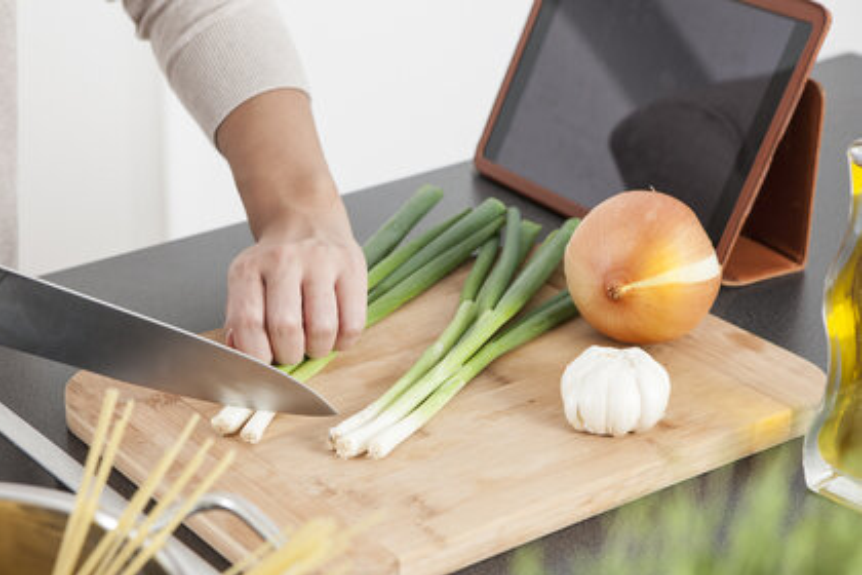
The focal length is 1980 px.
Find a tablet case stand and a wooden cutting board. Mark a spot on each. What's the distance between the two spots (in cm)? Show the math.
Tablet case stand: pixel (780, 202), depth ≈ 125.3 cm
Wooden cutting board: pixel (479, 442), depth ≈ 104.7 cm
Difference across the image ≈ 24.8 cm
Depth difference = 125.3 - 104.7 = 20.6 cm
Total distance = √(difference across the image² + depth difference²) = √(24.8² + 20.6²) = 32.2 cm
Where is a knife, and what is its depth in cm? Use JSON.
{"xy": [118, 341], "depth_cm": 103.1}
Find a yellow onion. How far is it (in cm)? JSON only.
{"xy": [643, 267], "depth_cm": 111.0}
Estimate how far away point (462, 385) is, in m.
1.09
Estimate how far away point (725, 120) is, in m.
1.25
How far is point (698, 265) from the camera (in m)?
1.11
